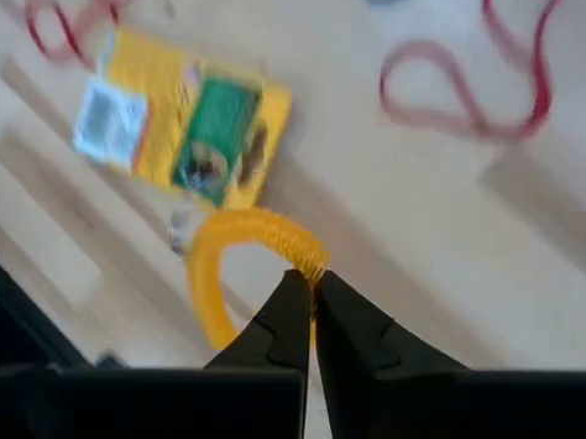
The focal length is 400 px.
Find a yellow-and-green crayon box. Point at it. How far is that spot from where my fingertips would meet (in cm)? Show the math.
Where the fingertips would meet: at (311, 286), depth ≈ 10.9 cm
Yellow-and-green crayon box: at (182, 119), depth ≈ 20.8 cm
Ahead = object depth - fingertip depth = 20.8 - 10.9 = 9.9 cm
Right of the fingertips ≈ -5.8 cm
Down from the fingertips ≈ -7.0 cm
Total distance = √(ahead² + right² + down²) = √(9.9² + (-5.8)² + (-7.0)²) = 13.4 cm
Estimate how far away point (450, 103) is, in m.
0.183
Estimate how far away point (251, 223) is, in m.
0.117
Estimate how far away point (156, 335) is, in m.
0.240
